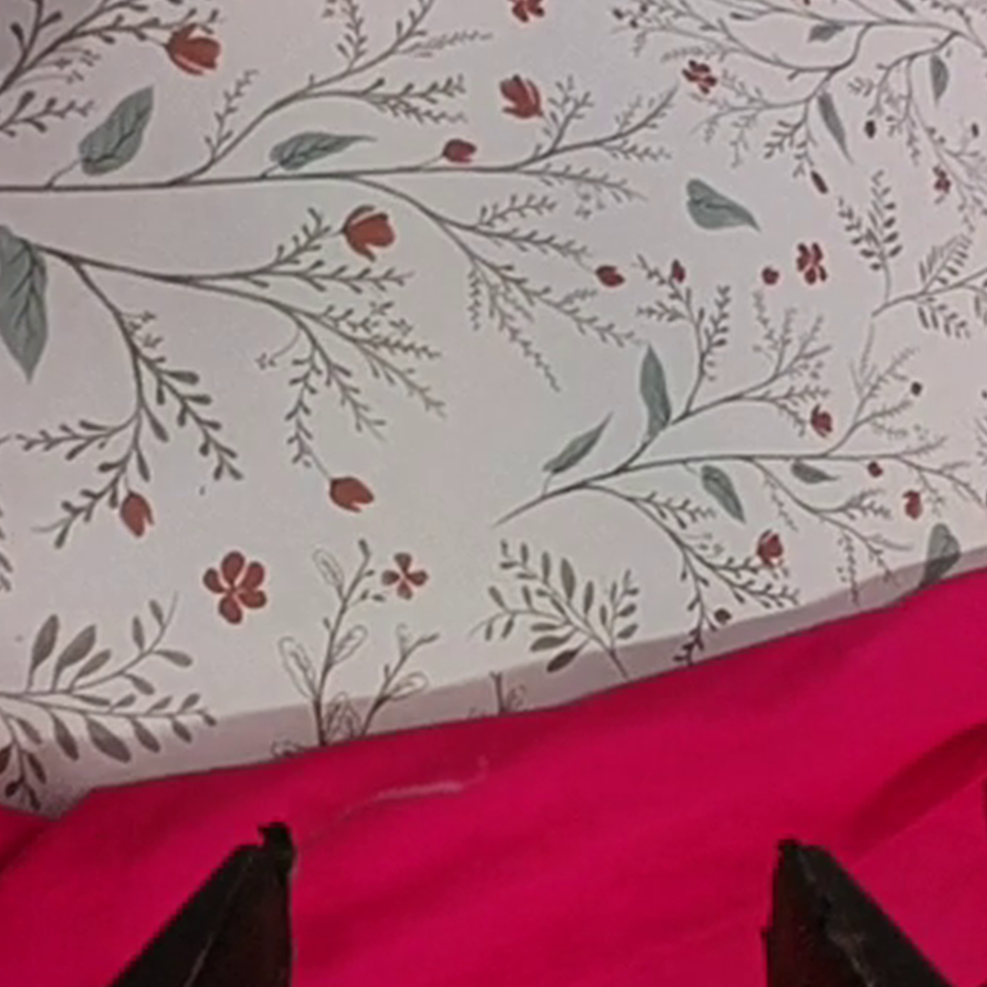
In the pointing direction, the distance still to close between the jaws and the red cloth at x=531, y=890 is 10.4 centimeters.
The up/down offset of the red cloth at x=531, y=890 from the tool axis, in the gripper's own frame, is 14.4 centimeters down.
